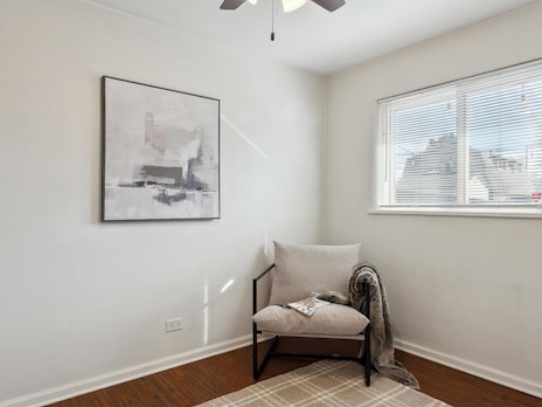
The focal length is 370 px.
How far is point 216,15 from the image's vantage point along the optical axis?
2.63 metres

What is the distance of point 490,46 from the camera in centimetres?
257

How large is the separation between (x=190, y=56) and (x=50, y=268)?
180cm

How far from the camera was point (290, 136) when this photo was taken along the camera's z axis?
3596 millimetres

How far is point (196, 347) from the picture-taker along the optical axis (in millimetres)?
3002

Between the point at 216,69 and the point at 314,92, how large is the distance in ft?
3.72

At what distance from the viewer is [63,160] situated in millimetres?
2438

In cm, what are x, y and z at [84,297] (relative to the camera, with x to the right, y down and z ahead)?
(-121, 61, 251)

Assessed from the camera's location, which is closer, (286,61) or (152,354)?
(152,354)

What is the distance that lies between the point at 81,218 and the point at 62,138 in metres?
0.52

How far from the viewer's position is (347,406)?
7.37 ft

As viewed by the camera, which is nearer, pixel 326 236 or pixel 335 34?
pixel 335 34

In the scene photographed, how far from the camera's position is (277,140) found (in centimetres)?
350

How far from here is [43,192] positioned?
2368 mm

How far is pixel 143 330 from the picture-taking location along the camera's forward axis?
2.75 meters

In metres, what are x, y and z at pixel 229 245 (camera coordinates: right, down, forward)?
(-0.34, 0.35, 3.19)

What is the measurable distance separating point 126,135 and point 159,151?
0.24 meters

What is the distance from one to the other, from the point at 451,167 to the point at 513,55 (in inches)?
34.1

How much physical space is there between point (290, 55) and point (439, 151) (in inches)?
60.4

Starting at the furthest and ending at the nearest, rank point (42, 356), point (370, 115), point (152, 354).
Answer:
point (370, 115) → point (152, 354) → point (42, 356)

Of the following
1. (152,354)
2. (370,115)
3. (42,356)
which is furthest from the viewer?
(370,115)

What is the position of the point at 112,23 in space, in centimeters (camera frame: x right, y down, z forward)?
(-107, -122, 260)

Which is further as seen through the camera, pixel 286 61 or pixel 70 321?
pixel 286 61
